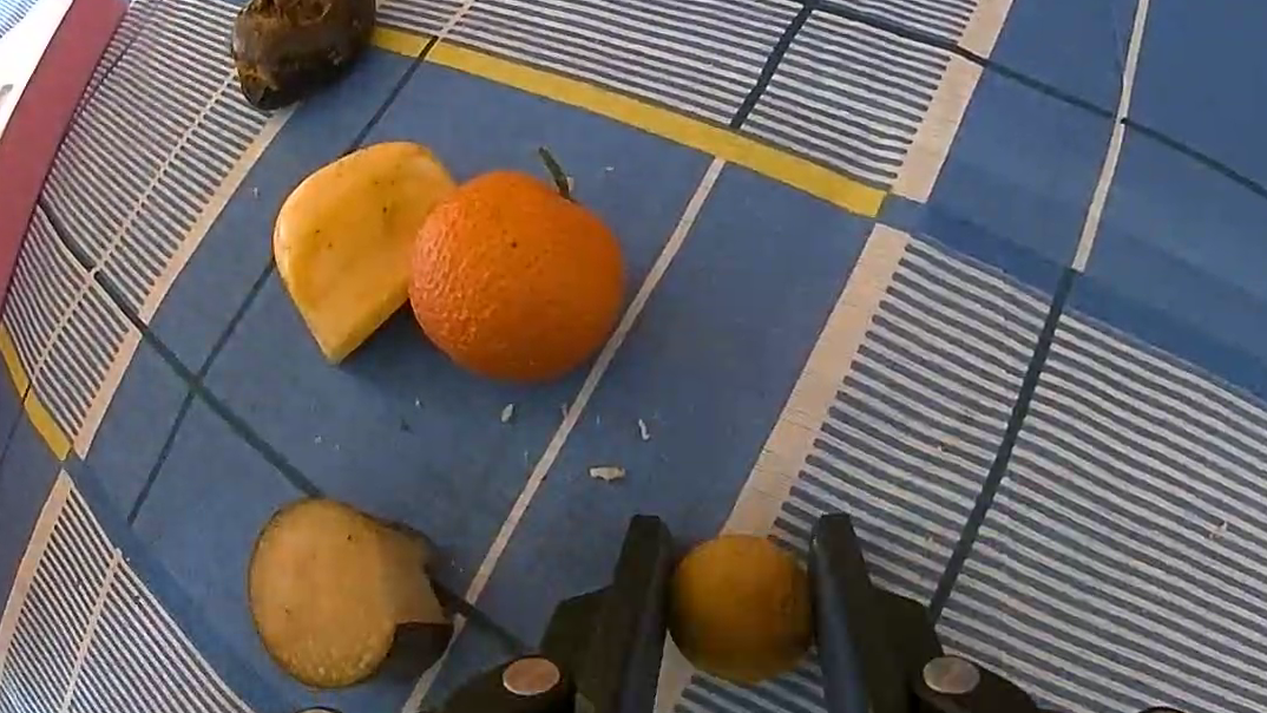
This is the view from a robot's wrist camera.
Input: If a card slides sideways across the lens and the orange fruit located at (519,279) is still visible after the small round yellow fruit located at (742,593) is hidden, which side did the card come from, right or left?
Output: Right.
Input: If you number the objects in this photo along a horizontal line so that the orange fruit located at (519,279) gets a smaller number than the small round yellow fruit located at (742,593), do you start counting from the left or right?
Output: Left.
